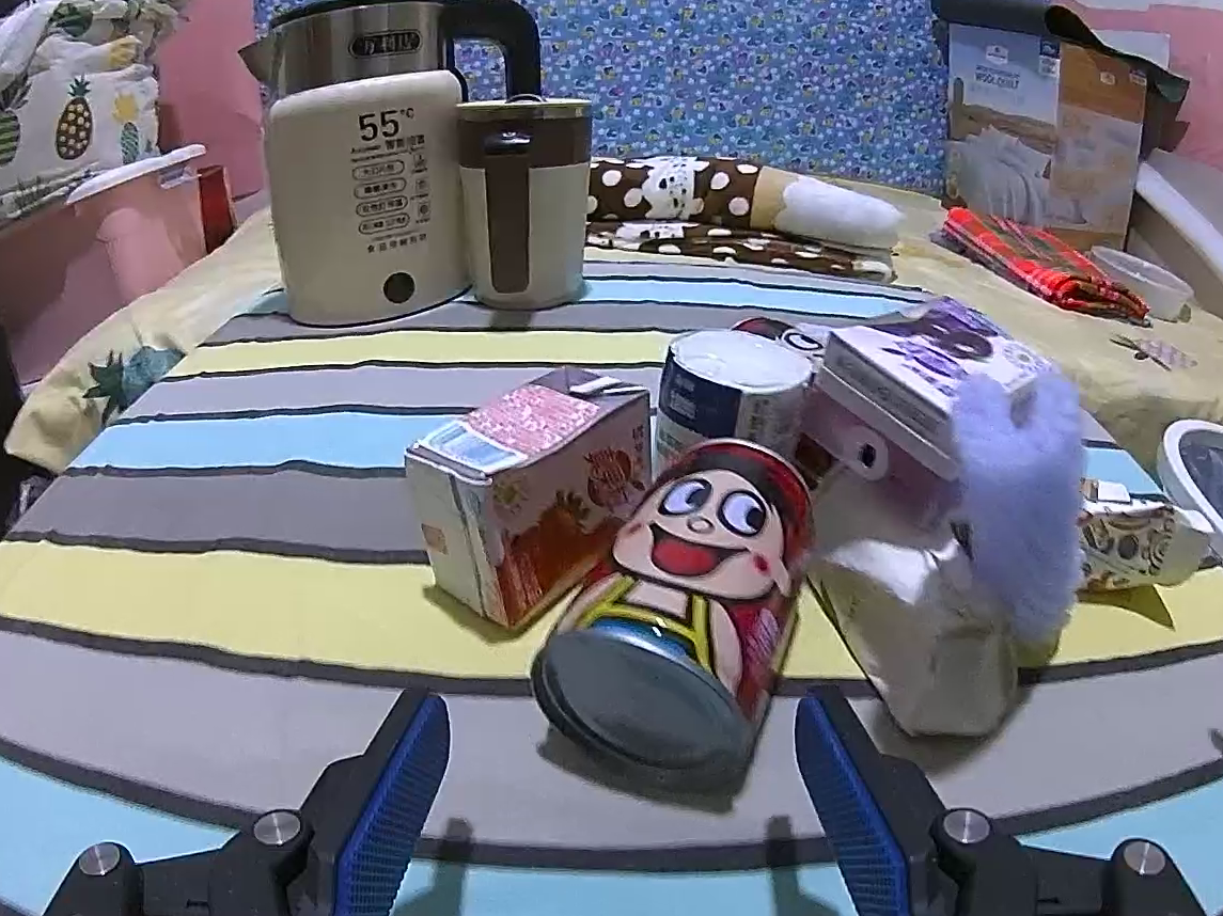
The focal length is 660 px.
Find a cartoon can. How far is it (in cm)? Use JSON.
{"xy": [678, 620], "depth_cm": 12.9}
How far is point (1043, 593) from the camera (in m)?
0.142
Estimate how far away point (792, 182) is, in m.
0.734
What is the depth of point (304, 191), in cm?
33.0
